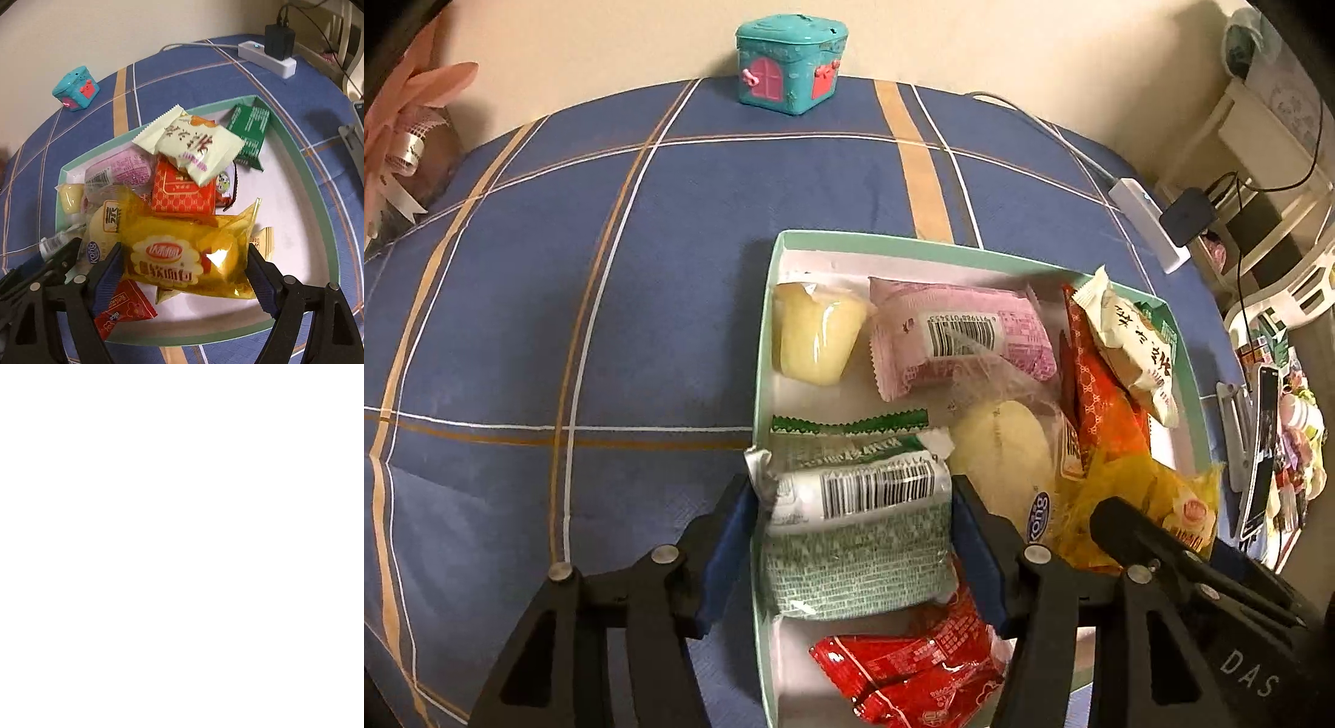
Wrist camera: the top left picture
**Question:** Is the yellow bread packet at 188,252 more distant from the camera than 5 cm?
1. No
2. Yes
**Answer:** 2. Yes

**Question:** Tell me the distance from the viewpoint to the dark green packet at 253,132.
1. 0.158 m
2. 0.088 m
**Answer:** 1. 0.158 m

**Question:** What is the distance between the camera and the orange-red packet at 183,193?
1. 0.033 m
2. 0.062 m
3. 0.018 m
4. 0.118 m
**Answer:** 4. 0.118 m

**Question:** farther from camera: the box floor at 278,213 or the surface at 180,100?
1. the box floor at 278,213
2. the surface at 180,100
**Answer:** 2. the surface at 180,100

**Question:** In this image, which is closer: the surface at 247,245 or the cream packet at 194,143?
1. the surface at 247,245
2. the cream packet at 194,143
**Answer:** 1. the surface at 247,245

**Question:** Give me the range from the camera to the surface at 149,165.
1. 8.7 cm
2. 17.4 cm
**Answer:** 2. 17.4 cm

